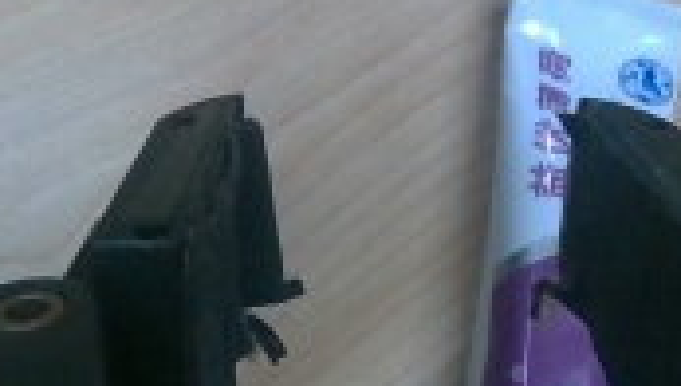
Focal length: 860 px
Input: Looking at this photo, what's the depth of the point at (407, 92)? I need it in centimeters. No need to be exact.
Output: about 20cm
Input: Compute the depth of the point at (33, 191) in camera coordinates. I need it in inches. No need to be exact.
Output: about 8in
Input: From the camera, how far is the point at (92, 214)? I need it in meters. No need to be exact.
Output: about 0.20m
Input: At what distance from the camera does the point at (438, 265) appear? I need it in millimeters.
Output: about 197mm
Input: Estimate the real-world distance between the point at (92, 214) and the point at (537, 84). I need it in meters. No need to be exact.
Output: about 0.10m
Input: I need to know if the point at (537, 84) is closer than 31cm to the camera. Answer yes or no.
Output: yes
